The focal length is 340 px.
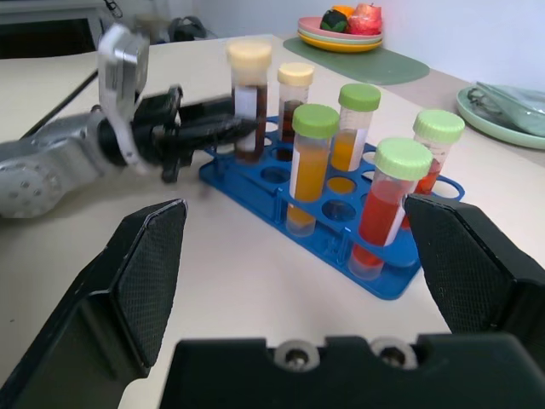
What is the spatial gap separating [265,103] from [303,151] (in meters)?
0.068

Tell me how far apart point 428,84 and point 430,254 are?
69.6 centimetres

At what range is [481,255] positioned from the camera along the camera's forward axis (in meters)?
0.068

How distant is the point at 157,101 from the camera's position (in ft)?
0.983

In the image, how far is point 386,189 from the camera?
0.803ft

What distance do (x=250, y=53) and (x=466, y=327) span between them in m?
0.255

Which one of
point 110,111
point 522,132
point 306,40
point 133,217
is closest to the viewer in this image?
point 133,217

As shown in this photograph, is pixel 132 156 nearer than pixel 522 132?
Yes

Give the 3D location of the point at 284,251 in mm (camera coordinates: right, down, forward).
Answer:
(15, 46, 314)

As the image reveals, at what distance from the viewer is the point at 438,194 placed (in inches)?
15.40

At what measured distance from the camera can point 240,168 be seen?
341 millimetres

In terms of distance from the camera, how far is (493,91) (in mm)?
545

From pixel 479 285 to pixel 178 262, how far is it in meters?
0.074

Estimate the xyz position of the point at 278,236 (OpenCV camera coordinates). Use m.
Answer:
(0.009, 0.034, 0.329)

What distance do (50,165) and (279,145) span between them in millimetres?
221

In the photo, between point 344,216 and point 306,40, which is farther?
point 306,40

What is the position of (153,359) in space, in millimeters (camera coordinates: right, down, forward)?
(-25, 35, 73)

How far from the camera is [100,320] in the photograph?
61 millimetres

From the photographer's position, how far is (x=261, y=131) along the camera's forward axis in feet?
1.078

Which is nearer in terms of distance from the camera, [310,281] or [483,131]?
[310,281]

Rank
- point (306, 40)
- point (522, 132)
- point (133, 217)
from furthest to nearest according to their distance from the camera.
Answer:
point (306, 40), point (522, 132), point (133, 217)

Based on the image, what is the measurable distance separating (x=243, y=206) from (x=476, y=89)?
0.517 metres

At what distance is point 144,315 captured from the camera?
7.0 cm
